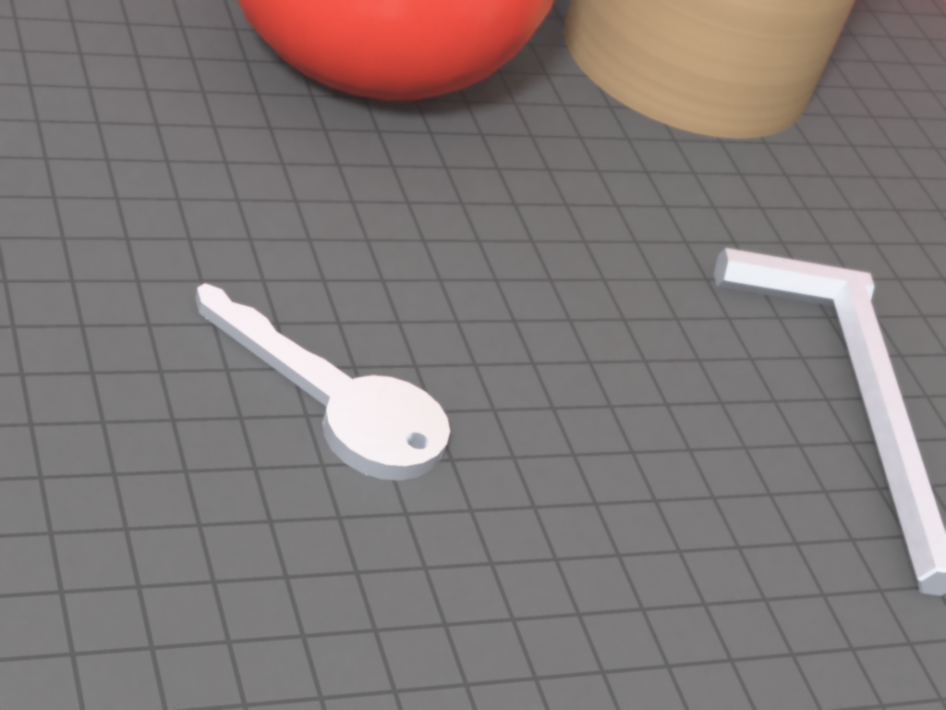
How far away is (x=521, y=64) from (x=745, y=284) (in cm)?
8.1

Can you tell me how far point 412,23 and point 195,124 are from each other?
49 millimetres

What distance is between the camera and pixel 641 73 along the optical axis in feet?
1.34

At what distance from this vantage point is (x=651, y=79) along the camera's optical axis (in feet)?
1.34

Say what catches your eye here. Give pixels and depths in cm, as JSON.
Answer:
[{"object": "key", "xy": [356, 407], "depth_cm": 31.4}]

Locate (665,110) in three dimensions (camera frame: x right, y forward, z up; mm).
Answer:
(43, 410, 54)

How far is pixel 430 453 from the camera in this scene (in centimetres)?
31.1

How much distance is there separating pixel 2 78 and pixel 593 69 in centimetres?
13.1

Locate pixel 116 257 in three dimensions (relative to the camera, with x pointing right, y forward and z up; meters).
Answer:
(-0.064, 0.332, 0.017)

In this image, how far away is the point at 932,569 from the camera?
318mm

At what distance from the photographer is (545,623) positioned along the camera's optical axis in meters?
0.29

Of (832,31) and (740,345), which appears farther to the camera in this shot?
(832,31)

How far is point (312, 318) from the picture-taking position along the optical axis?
33.4 cm

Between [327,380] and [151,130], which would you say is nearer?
[327,380]

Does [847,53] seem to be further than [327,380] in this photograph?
Yes

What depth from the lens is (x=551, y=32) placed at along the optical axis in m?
0.43

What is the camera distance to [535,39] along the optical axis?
1.393 ft

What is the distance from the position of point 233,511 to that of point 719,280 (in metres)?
0.12
